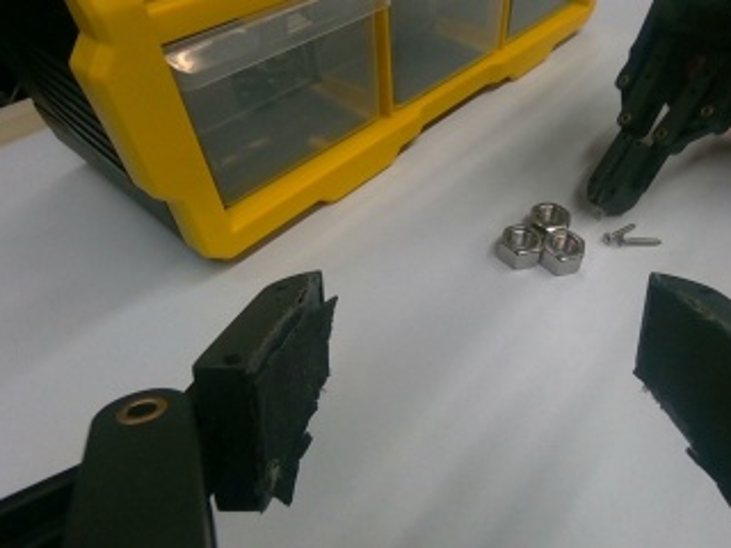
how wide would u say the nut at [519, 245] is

2.1 cm

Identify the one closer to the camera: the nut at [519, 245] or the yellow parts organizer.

the yellow parts organizer

